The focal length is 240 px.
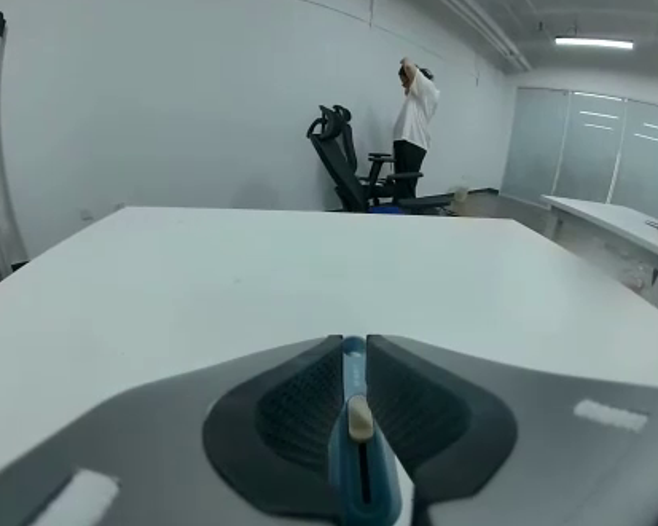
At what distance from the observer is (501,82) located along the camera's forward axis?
10.374 m

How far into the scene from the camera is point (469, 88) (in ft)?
31.102

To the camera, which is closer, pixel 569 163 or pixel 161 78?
pixel 161 78

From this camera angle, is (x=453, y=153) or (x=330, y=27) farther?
(x=453, y=153)

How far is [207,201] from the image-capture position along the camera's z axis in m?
6.810

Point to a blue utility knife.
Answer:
(359, 455)

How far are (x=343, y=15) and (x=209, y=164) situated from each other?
678.3 cm

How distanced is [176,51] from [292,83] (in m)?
3.498

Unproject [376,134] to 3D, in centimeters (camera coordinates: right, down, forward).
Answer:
(176.8, -491.4, 835.4)

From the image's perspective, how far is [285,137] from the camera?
7.044 m

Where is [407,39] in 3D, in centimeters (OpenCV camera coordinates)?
(293.6, -900.9, 703.1)

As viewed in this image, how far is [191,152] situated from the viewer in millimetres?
6060

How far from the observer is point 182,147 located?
5897mm

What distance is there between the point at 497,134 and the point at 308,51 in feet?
43.527

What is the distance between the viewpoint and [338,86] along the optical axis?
695.2cm

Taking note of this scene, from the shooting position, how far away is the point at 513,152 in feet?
40.438

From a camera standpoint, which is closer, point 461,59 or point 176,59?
point 176,59

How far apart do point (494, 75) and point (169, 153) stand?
1708.5 cm
